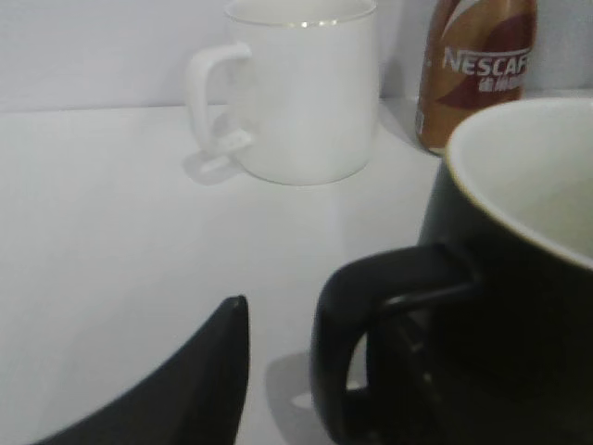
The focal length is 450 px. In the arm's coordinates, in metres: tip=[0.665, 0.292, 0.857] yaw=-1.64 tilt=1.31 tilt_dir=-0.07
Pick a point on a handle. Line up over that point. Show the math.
Handle: pixel (371, 316)
Spot straight below the gripper: (305, 415)
Gap right in the image ≈ 0.012 m
Gap up in the image ≈ -0.016 m, ignoring height (the point only appears above the landing spot because of the viewpoint)
Image right, in the arm's axes = (cos(yaw), sin(yaw)) = (cos(-1.64), sin(-1.64)) = (-0.069, -0.998)
Image up, in the arm's axes = (-sin(yaw), cos(yaw)) = (0.998, -0.069)
Move = gap right · image right + gap up · image up = 0.012 · (-0.069, -0.998) + (-0.016) · (0.998, -0.069) = (-0.017, -0.011) m
Goal = tip + move = (0.665, 0.292) + (-0.017, -0.011) = (0.648, 0.281) m
Distance to move = √((-0.017)² + (-0.011)²) = 0.02025 m
Lined up to begin with (within 0.02 m)? 0.02025 ≥ 0.02, so no
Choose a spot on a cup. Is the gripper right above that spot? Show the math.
Cup: pixel (519, 269)
Spot straight below the gripper: (305, 415)
Gap right in the image ≈ 0.036 m
Gap up in the image ≈ -0.018 m, ignoring height (the point only appears above the landing spot because of the viewpoint)
Image right, in the arm's axes = (cos(yaw), sin(yaw)) = (cos(-1.64), sin(-1.64)) = (-0.069, -0.998)
Image up, in the arm's axes = (-sin(yaw), cos(yaw)) = (0.998, -0.069)
Move = gap right · image right + gap up · image up = 0.036 · (-0.069, -0.998) + (-0.018) · (0.998, -0.069) = (-0.020, -0.035) m
Goal = tip + move = (0.665, 0.292) + (-0.020, -0.035) = (0.645, 0.257) m
Distance to move = √((-0.020)² + (-0.035)²) = 0.040 m
Lined up (within 0.02 m)? 0.040 ≥ 0.02, so no
